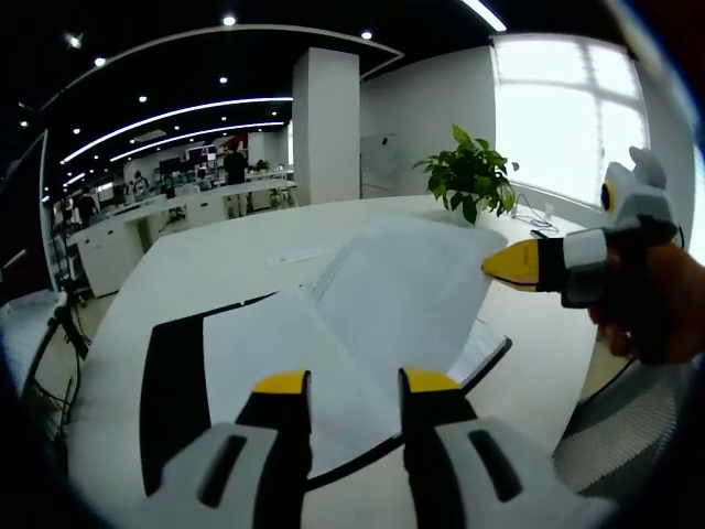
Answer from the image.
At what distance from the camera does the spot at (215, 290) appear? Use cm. 40
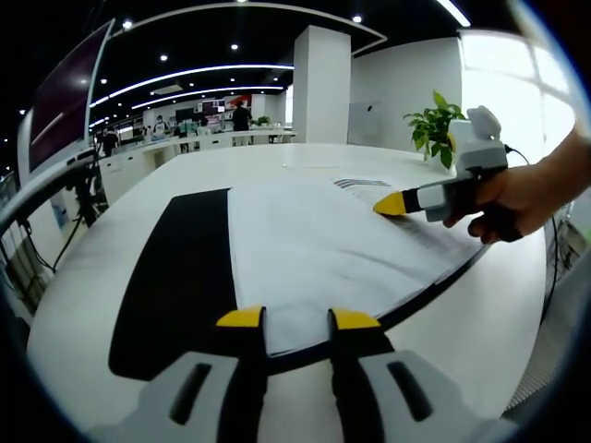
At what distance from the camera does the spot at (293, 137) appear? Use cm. 301
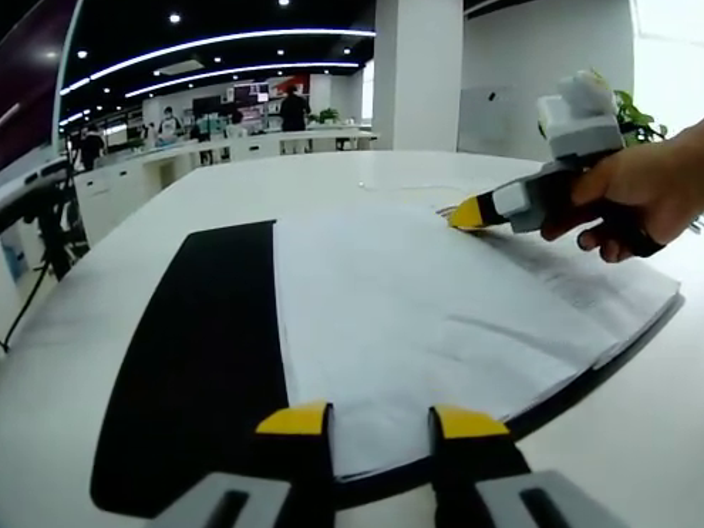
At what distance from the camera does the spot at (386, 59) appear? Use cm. 246
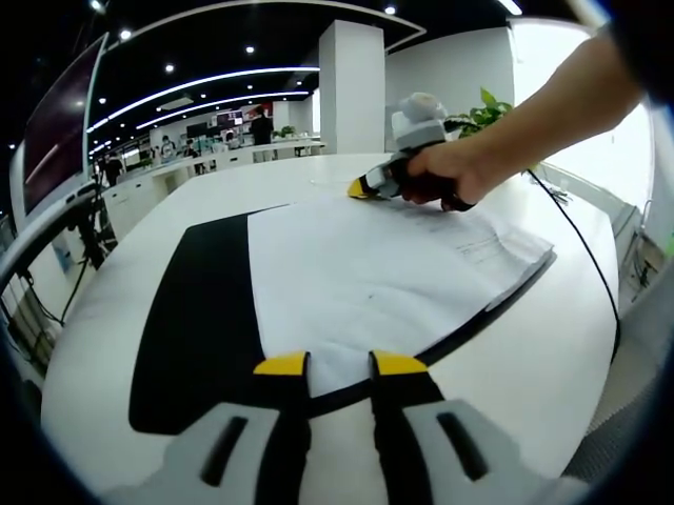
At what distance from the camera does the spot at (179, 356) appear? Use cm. 11
